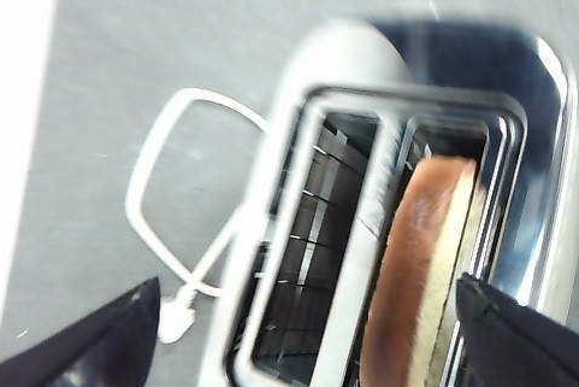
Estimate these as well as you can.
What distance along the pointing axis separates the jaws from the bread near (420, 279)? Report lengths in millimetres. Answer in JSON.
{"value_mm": 86}
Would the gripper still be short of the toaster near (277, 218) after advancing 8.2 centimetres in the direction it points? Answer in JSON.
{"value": true}
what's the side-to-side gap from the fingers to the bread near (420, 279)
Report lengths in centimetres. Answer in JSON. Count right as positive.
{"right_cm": 4.7}
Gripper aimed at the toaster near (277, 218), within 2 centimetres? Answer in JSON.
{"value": false}
